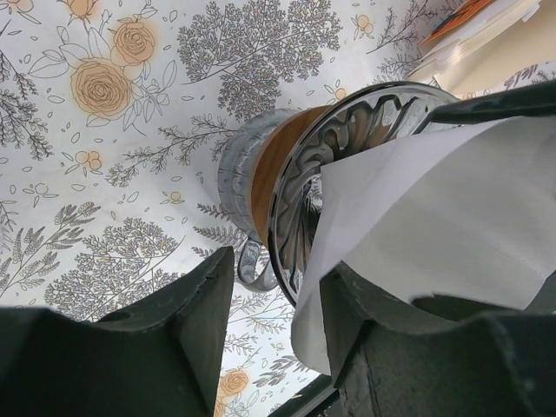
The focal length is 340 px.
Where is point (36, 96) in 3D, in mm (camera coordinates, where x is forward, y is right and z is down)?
(230, -167, -79)

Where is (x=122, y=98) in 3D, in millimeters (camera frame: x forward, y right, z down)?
(245, -115, -82)

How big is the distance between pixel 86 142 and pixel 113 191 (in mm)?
40

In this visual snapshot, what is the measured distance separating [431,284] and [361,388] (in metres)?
0.09

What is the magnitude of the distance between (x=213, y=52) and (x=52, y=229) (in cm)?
18.1

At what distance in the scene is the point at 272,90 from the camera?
0.27 metres

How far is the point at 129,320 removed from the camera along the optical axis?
69 millimetres

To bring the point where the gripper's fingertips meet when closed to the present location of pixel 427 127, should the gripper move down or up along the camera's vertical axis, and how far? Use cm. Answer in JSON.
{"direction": "up", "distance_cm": 5.6}

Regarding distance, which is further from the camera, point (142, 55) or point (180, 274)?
point (180, 274)

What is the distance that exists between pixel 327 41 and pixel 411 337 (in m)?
0.28

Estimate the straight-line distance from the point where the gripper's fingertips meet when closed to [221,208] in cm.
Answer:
14.6

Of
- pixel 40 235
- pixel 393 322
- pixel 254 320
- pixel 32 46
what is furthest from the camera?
pixel 254 320

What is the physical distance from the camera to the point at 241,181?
23.5cm

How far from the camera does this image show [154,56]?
244mm

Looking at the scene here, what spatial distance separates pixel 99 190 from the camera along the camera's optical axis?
10.08 inches

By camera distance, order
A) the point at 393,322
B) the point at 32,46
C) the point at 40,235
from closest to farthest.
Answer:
1. the point at 393,322
2. the point at 32,46
3. the point at 40,235

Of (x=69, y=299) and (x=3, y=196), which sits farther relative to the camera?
(x=69, y=299)

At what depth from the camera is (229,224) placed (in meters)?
0.29

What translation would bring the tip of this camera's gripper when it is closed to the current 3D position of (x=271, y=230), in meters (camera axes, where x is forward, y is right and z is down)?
(-0.023, -0.001, -0.012)

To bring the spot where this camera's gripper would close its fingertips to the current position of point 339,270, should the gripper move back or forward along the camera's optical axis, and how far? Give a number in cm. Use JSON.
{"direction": "back", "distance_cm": 3.5}

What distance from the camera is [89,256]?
0.27 m

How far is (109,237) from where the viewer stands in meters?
0.27

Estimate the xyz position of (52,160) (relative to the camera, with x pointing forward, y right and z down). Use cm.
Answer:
(24.2, -16.4, -3.7)

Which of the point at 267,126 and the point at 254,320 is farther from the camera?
the point at 254,320

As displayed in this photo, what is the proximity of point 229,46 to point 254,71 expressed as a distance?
26 millimetres

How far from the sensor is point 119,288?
0.912 ft

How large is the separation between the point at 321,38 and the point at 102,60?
0.551 ft
